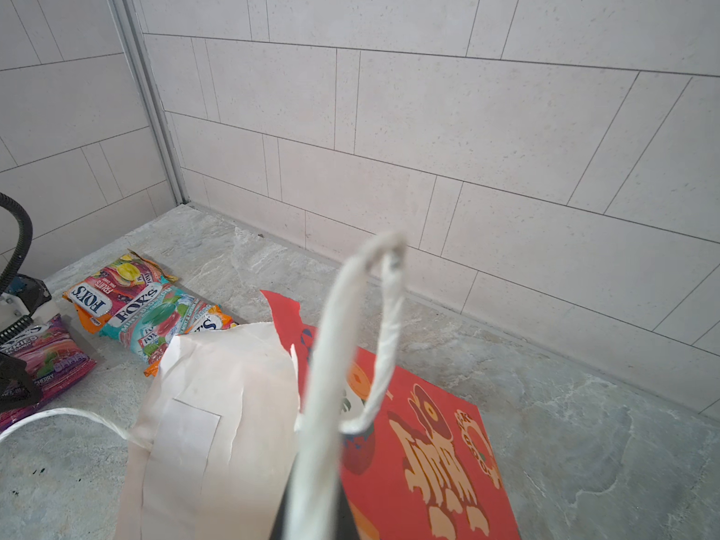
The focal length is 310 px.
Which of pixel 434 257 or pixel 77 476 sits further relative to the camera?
pixel 434 257

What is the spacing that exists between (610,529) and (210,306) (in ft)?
1.795

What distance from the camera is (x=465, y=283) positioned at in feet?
1.801

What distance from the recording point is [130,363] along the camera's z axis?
411mm

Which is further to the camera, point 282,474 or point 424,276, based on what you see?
point 424,276

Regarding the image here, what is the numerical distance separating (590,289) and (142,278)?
2.252ft

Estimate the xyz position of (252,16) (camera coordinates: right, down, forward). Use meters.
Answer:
(-0.169, -0.364, 0.484)

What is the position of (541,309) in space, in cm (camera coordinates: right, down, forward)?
(26.6, 5.9, 51.3)

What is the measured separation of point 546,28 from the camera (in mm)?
362

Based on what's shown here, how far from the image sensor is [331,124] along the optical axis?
51.7 cm

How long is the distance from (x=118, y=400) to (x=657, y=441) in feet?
2.237

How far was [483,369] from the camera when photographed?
18.63 inches

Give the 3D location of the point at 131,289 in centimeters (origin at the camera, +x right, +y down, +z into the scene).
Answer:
(-39.0, 3.1, 47.7)

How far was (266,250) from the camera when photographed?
0.635 metres

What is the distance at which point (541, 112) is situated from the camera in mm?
397

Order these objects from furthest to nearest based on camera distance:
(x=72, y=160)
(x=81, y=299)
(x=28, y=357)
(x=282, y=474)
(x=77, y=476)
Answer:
(x=72, y=160) → (x=81, y=299) → (x=28, y=357) → (x=77, y=476) → (x=282, y=474)

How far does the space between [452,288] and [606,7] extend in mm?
347

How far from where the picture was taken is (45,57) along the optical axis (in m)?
0.489

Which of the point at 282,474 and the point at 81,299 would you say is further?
the point at 81,299

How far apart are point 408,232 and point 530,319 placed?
22.6 centimetres

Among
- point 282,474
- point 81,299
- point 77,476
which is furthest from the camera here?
point 81,299

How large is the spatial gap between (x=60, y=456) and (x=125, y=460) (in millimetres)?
81

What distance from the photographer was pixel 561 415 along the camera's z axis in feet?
1.425
